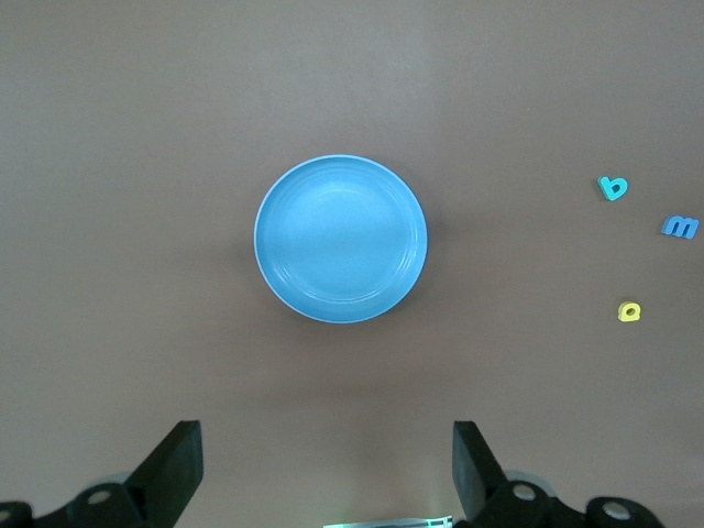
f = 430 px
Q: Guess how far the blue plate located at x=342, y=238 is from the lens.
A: 50.6 centimetres.
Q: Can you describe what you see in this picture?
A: I see a plate and a few small, colourful letter-shaped pieces on a plain grey-brown surface, with two black gripper fingers at the bottom and the edge of something pale teal between them.
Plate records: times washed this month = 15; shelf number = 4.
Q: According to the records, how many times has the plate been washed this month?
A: 15 times
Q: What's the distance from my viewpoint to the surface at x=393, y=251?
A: 50.8 centimetres.
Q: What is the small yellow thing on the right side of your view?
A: It's a small letter-shaped piece with a hole in it.
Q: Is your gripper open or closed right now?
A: Wide open
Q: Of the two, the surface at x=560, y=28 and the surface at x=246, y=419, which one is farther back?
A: The surface at x=246, y=419.
